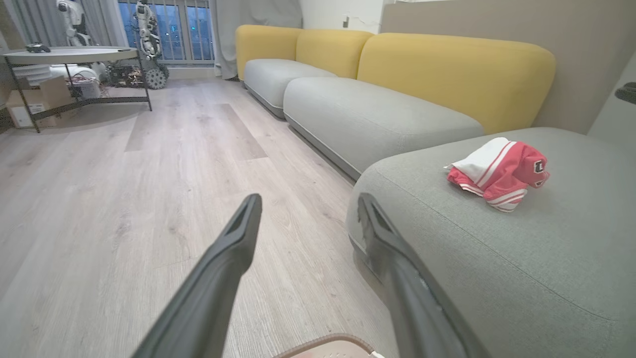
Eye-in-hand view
[request] Need depth of the spot at x=286, y=76 from the camera.
[A] 2.86 m
[B] 1.77 m
[reply] [B]
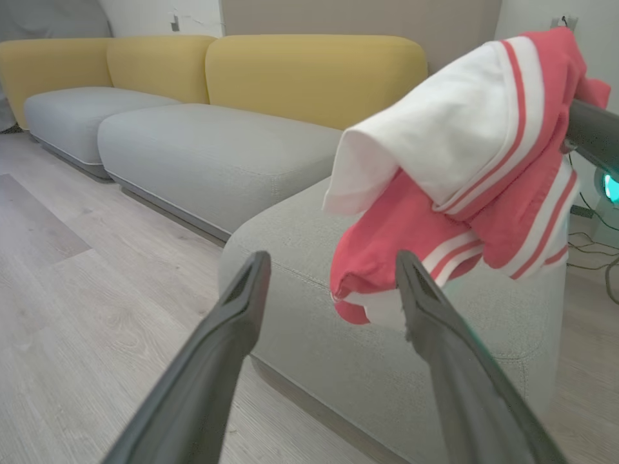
[request] Need depth of the spot at x=179, y=85 from the camera.
[A] 3.75 m
[B] 7.52 m
[C] 1.87 m
[reply] [C]
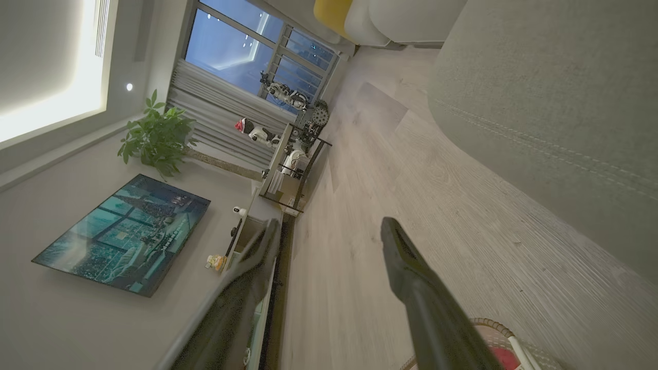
[request] Need depth of the spot at x=121, y=148 from the camera.
[A] 11.22 m
[B] 5.51 m
[C] 22.83 m
[D] 2.71 m
[reply] [D]
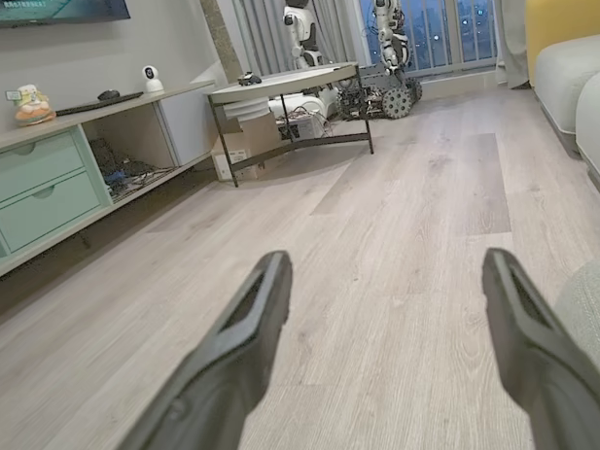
[request] Need depth of the spot at x=218, y=281 from the camera.
[A] 1.53 m
[B] 3.58 m
[C] 2.34 m
[reply] [A]
